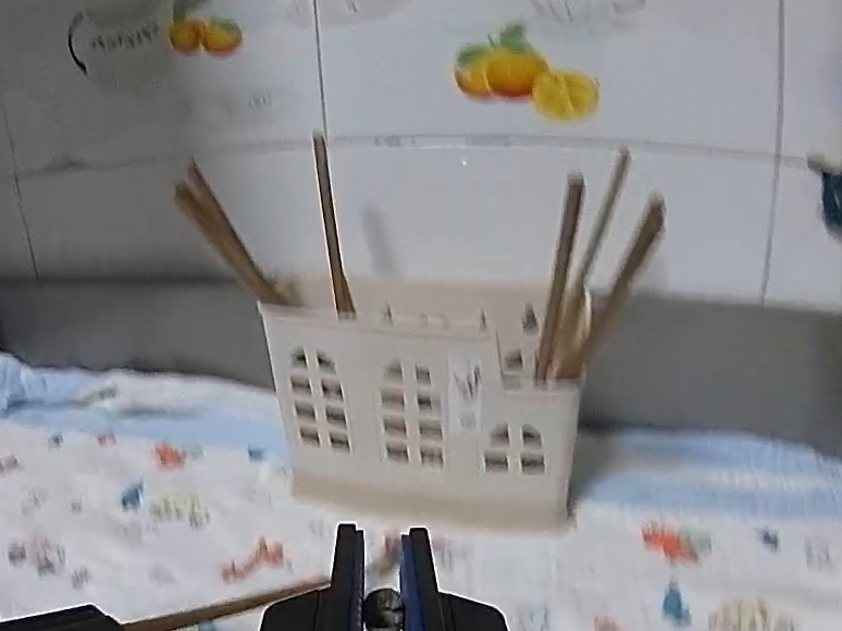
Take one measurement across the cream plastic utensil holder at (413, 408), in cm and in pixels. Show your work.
Real size ≈ 18.9 cm
Edge pixels: (277, 397), (577, 408)
Apparent size = sqrt((577 - 277)^2 + (408 - 397)^2) = 300 px
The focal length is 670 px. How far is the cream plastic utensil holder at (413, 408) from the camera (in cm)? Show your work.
Depth = focal length * real size / apparent size = 670 * 18.9 / 300 = 42.2 cm
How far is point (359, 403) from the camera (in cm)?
40.9
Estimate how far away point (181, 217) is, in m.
0.547
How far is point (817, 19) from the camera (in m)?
0.334
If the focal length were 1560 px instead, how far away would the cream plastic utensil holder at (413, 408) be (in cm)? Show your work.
Depth = focal length * real size / apparent size = 1560 * 18.9 / 300 = 98.3 cm
